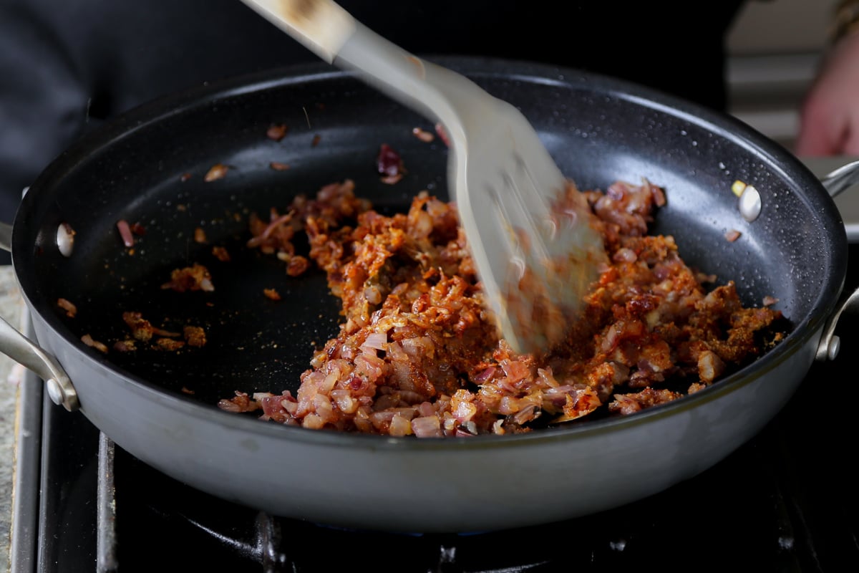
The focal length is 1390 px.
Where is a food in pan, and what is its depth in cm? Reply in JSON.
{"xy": [455, 339], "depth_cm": 47.6}
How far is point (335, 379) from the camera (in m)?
0.448
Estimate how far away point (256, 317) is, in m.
0.503
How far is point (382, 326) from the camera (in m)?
0.470
